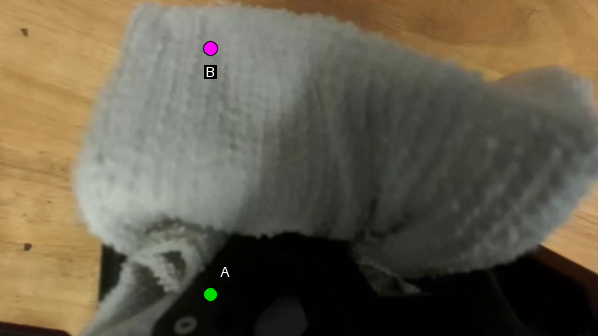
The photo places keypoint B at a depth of 4.7 inches.
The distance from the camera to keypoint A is 3.4 inches.
